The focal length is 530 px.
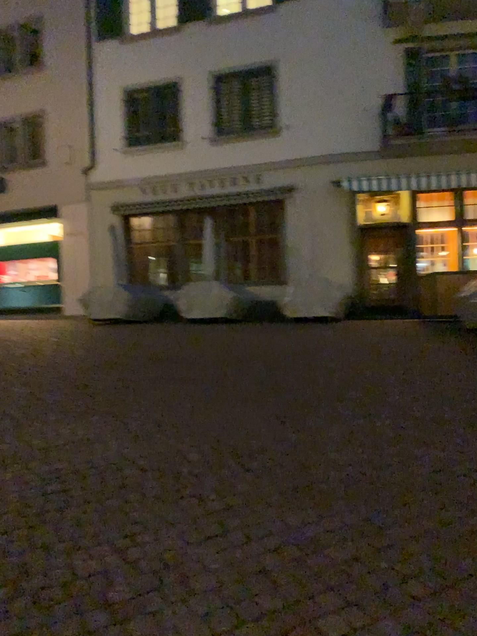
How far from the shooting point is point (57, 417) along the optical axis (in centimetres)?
438

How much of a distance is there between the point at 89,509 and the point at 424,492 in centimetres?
173

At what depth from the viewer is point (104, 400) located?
487 centimetres

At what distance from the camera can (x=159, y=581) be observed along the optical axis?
206 cm

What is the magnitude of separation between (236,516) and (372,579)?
746mm

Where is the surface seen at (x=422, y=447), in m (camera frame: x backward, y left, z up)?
(-3.40, -1.19, -0.88)

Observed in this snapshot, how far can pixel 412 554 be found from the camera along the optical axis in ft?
7.18

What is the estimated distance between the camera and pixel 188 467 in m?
3.20

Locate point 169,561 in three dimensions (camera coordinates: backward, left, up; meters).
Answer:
(-2.20, 0.28, -1.04)

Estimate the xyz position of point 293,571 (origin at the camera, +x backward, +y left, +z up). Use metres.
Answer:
(-2.10, -0.22, -1.04)

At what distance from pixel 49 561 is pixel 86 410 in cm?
240

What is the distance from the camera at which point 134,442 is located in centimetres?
369

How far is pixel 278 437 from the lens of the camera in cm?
370

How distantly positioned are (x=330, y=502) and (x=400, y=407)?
185cm

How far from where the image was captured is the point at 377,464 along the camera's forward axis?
3.13m

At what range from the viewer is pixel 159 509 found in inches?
105

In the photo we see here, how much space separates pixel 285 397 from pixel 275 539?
7.89 ft
